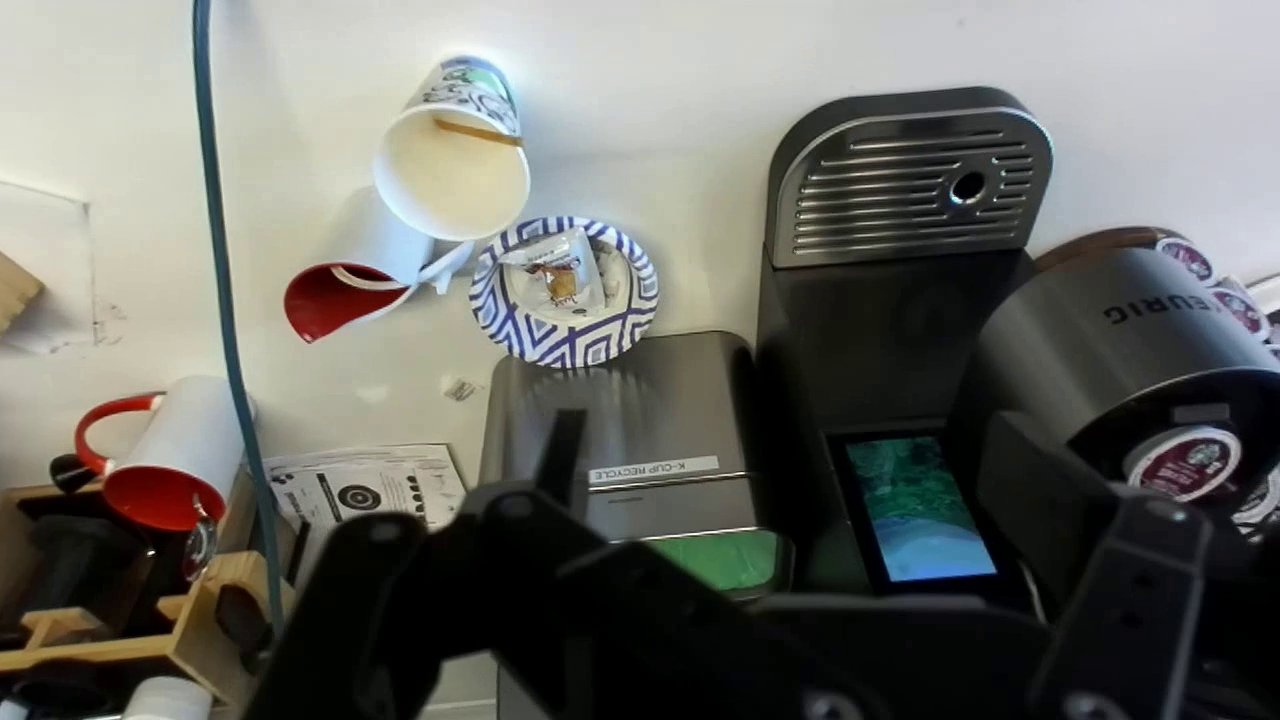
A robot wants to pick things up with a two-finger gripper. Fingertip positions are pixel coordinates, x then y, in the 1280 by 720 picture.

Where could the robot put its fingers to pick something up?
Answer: [[374, 107], [533, 111]]

